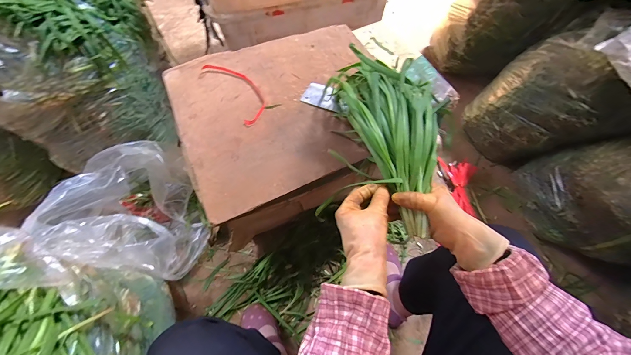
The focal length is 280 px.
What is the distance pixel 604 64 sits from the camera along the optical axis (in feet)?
2.081

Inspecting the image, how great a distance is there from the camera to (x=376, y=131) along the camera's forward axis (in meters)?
0.443

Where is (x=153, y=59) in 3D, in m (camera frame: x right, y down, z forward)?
(-0.480, -0.347, 0.831)

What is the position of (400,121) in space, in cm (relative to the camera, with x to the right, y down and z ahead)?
(13.1, -8.6, 43.4)

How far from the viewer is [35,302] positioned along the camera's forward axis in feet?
1.282

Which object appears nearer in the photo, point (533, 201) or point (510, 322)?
point (510, 322)

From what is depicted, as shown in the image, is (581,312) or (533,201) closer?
(581,312)

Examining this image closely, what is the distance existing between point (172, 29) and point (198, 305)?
4.248 feet

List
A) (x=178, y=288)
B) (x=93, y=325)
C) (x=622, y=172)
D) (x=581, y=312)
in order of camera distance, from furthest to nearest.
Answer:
(x=178, y=288) → (x=622, y=172) → (x=93, y=325) → (x=581, y=312)

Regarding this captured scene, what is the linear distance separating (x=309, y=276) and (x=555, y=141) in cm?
80.9

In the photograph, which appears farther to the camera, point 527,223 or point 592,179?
point 527,223

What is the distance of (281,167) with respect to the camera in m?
0.605

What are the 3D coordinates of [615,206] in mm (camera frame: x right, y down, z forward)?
(659, 63, 616)

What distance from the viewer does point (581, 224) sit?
29.50 inches

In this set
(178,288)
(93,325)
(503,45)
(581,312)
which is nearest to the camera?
(581,312)

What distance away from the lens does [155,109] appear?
84.9 centimetres

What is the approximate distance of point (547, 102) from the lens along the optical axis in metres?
0.769

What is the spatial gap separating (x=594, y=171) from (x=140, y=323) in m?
1.095

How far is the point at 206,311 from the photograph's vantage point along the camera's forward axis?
797mm

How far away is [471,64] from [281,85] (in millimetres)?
800

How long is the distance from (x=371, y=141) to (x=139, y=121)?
70.0cm

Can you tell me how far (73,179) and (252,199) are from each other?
52.3 cm

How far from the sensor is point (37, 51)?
22.43 inches
